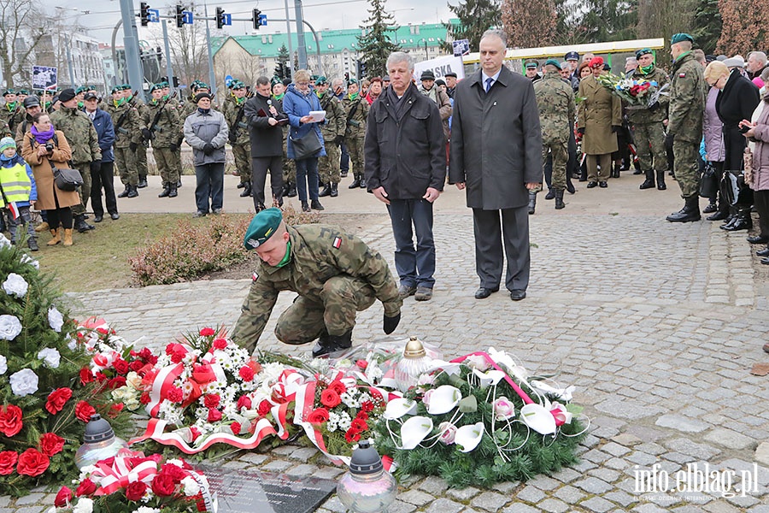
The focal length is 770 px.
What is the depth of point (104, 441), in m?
3.95
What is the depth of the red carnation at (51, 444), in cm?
395.9
